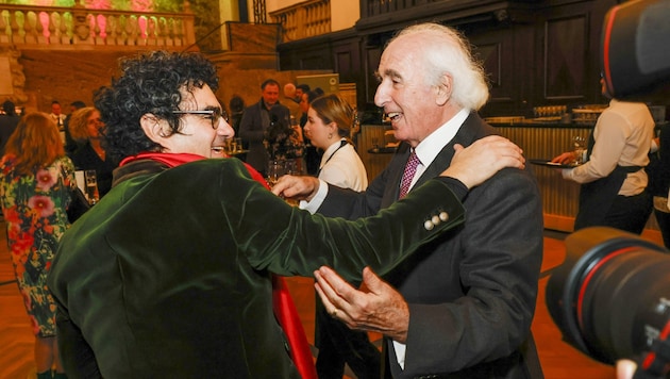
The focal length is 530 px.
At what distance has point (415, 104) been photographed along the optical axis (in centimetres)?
161

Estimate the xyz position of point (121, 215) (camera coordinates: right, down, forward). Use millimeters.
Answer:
(-453, 55, 1123)

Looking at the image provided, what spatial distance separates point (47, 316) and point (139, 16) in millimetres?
12542

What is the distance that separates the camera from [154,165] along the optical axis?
1243 mm

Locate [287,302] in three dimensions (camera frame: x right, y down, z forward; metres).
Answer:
(-0.14, 0.33, 1.55)

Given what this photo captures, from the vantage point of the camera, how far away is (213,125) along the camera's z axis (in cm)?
143

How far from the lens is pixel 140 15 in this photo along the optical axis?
13.9m

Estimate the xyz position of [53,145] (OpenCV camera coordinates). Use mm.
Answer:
(-1606, -252, 3016)

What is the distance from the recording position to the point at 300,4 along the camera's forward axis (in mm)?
12844

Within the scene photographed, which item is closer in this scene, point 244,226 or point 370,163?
point 244,226

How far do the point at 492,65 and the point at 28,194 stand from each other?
6701 mm

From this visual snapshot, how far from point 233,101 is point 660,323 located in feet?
24.9

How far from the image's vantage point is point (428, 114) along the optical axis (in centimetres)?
161

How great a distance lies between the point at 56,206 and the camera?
3.04 meters

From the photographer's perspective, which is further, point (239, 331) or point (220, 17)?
point (220, 17)

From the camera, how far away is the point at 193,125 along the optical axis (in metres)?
1.40

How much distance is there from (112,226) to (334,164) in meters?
2.24

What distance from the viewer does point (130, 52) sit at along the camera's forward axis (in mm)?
13258

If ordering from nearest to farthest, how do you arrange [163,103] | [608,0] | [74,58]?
[163,103] → [608,0] → [74,58]

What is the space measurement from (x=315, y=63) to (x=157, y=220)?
11.6m

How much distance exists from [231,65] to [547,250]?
9668 millimetres

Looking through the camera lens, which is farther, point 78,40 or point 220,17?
point 220,17

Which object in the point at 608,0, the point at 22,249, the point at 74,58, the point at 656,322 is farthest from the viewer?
the point at 74,58
